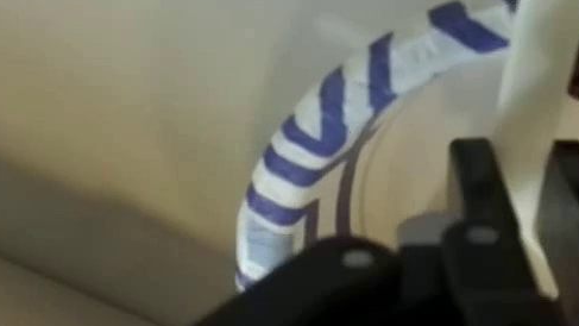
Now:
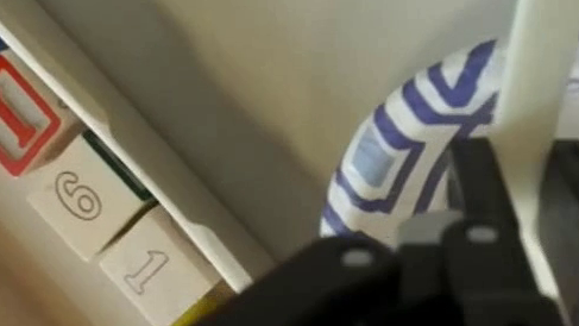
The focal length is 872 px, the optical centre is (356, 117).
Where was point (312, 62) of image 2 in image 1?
[119, 104]
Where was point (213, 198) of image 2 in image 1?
[59, 288]
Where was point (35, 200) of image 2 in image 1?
out of view
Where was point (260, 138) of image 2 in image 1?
[90, 206]
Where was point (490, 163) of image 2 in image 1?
on the gripper
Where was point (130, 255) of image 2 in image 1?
out of view
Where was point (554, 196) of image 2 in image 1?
on the gripper
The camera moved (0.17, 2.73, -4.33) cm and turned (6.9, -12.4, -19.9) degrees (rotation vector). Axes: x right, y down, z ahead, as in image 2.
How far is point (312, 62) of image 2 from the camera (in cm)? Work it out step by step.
Match in image 1: (119, 104)
Lens distortion: small
Corrected for the turn = (119, 104) rotated by (-6.9, 12.4, 19.9) degrees = (310, 161)
Disparity in y = 161 − 62 = 99 px
Pixels from centre = 161 − 117 = 44 px
Depth = (focal length × move down − pixels from centre × move ahead) ÷ disparity = (872 × 2.73 − 44 × (-4.33)) ÷ 99 = (2380.56 − (-190.52)) ÷ 99 = 2571.08 ÷ 99 = 26.0 cm
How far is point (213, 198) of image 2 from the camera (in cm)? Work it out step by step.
Match in image 1: (59, 288)
Lens distortion: small
Corrected for the turn = (59, 288) rotated by (-6.9, 12.4, 19.9) degrees = (194, 308)
Disparity in y = 308 − 198 = 110 px
Pixels from centre = 308 − 117 = 191 px
Depth = (focal length × move down − pixels from centre × move ahead) ÷ disparity = (872 × 2.73 − 191 × (-4.33)) ÷ 110 = (2380.56 − (-827.03)) ÷ 110 = 3207.59 ÷ 110 = 29.2 cm
